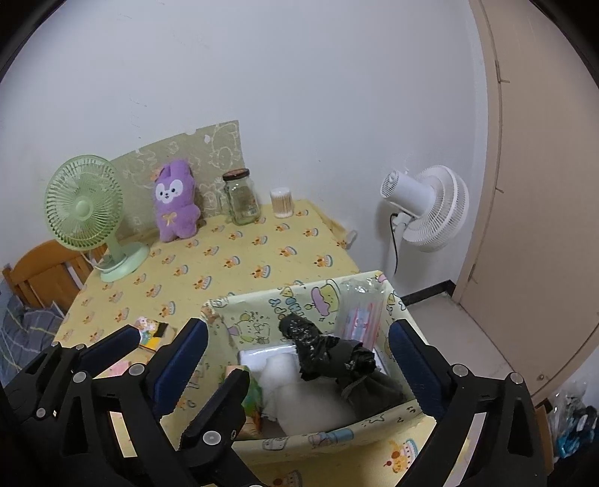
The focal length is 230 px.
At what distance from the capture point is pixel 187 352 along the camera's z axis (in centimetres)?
8.6

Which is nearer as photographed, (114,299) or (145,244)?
(114,299)

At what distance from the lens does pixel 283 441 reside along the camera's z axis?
11.1 centimetres

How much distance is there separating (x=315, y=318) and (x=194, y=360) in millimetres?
176

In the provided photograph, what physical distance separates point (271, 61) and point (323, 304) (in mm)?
653

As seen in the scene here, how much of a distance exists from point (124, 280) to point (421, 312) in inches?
53.67

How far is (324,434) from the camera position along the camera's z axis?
112 mm

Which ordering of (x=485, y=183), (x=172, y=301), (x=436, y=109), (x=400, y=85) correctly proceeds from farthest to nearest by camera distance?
(x=485, y=183)
(x=436, y=109)
(x=400, y=85)
(x=172, y=301)

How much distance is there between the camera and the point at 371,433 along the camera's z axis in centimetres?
11.4

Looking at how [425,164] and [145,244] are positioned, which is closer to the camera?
[145,244]

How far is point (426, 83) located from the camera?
0.563 m

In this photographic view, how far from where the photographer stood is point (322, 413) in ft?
0.556

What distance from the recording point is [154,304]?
37.6 centimetres

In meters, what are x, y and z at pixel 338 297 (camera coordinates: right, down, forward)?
(0.044, 0.044, 0.243)

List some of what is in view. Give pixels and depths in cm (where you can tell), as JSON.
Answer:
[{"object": "door", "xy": [543, 187]}, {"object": "white fan", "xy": [427, 210], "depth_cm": 60.8}, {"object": "crumpled black plastic bag", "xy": [330, 356], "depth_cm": 18.8}, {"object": "purple plush rabbit", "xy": [174, 210], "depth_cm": 54.6}, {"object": "yellow cartoon-print fabric bin", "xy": [258, 315], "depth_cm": 23.9}]

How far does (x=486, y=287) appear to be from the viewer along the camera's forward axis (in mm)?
903

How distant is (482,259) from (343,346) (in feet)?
3.811

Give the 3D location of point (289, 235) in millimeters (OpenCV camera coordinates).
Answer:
(-19, -49, 529)
